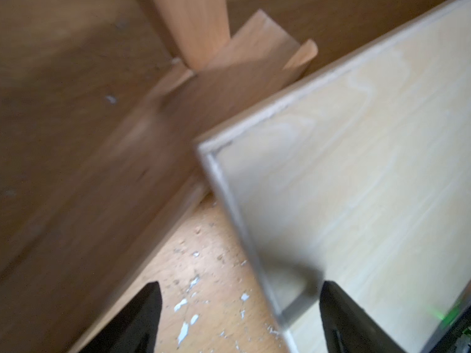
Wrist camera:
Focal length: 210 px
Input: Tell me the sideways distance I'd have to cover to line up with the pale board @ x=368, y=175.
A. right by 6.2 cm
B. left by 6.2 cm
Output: A
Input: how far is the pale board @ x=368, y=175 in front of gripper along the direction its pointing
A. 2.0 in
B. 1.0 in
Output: B
